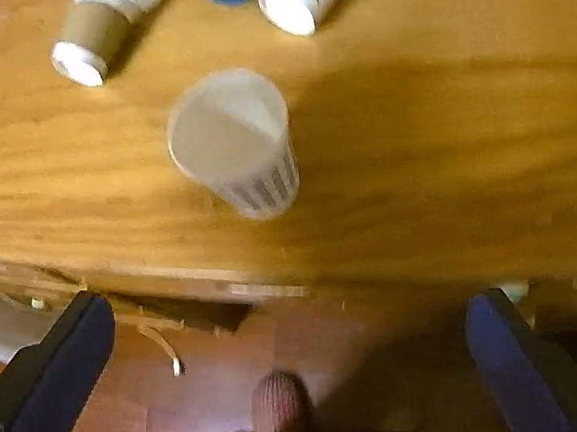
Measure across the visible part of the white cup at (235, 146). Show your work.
True span ≈ 6.8 cm
Edges: (172, 157), (288, 138)
Apparent span = √((288 − 172)² + (157 − 138)²) = 118 px
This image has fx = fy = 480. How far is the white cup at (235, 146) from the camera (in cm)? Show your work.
Distance from the camera = focal length × true span / apparent span = 480 × 6.8 / 118 = 27.7 cm
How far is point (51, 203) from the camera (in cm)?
37.7
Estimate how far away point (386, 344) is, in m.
0.93
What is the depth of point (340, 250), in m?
0.31
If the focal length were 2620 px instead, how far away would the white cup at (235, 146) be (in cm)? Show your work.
Distance from the camera = focal length × true span / apparent span = 2620 × 6.8 / 118 = 151.0 cm
